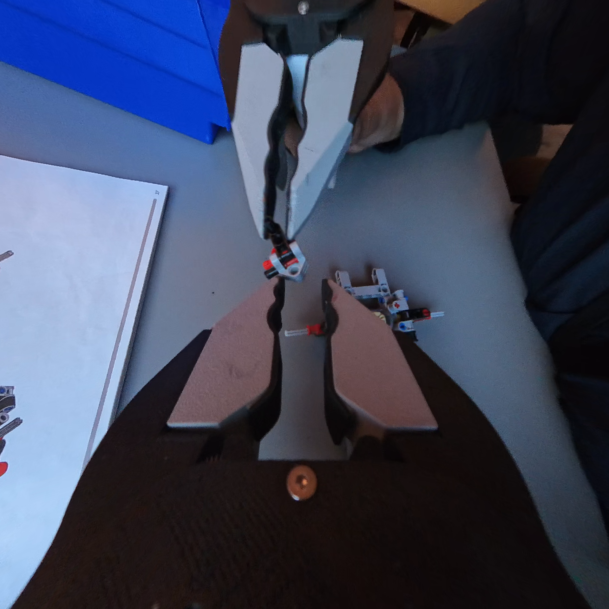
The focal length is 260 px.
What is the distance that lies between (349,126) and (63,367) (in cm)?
20.5

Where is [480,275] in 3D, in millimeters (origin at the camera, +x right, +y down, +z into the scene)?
(177, -29, 258)

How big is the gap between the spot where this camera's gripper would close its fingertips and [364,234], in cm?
11.3

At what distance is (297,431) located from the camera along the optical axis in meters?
0.171

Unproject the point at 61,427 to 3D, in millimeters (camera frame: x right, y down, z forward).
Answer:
(-131, 66, 138)

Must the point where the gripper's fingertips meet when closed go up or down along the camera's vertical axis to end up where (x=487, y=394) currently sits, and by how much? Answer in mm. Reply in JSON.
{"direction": "down", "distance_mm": 91}

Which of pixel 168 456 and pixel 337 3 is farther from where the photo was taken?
pixel 337 3

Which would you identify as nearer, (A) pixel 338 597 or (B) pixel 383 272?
(A) pixel 338 597

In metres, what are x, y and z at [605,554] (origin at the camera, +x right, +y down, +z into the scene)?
(0.233, 0.194, 0.198)

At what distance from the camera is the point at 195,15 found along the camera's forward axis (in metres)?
0.136

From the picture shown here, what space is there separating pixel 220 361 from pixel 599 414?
0.287 metres

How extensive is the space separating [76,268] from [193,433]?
0.166 m

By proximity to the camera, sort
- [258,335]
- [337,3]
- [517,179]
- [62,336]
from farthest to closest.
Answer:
[517,179], [62,336], [337,3], [258,335]

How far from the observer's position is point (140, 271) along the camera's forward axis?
0.173 metres

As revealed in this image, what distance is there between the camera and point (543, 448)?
8.42 inches

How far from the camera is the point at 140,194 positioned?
0.626 ft

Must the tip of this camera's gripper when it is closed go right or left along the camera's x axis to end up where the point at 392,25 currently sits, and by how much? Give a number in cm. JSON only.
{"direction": "right", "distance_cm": 4.3}

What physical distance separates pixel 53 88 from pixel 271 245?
0.694 ft

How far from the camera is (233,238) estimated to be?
0.203 m

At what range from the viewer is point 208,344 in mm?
88

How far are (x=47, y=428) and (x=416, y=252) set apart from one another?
293 millimetres

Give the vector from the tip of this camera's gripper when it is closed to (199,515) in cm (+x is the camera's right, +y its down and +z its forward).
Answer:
(-1.8, 5.3, -10.7)

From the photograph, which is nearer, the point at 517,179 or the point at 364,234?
the point at 364,234

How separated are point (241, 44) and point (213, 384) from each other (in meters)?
0.175

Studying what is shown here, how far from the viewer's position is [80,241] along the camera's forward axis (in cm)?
17.0

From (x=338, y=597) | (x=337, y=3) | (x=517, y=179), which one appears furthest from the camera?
(x=517, y=179)

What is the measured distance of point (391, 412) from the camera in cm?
6.7
